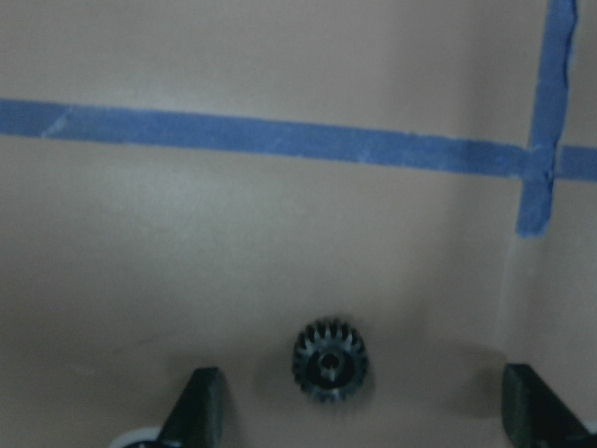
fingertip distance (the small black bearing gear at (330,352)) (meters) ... 0.03
